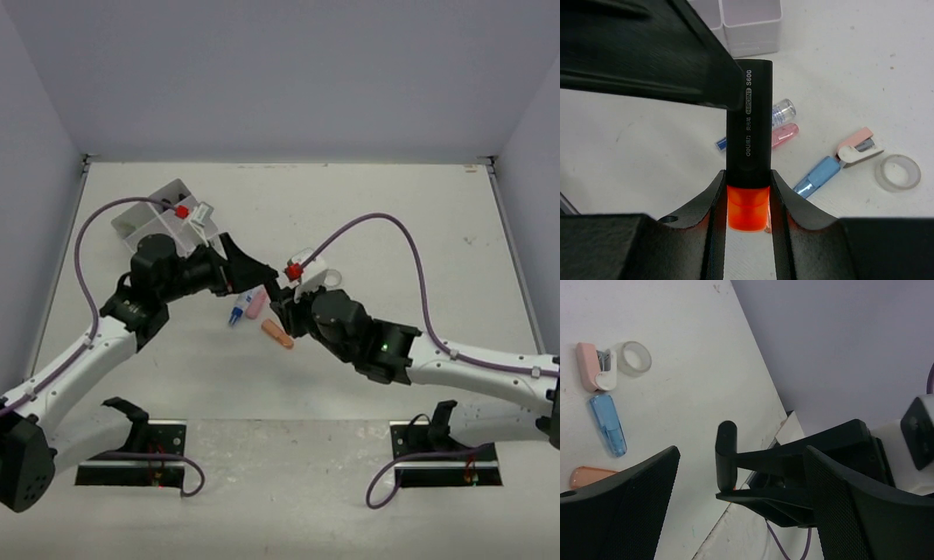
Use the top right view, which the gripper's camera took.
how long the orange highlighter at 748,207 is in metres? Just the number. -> 0.101
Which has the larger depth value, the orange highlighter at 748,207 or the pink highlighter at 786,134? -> pink highlighter
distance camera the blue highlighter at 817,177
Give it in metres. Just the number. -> 0.315
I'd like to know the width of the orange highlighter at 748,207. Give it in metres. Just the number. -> 0.025
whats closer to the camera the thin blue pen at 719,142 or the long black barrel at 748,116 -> long black barrel
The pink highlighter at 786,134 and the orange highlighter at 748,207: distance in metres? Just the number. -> 0.222
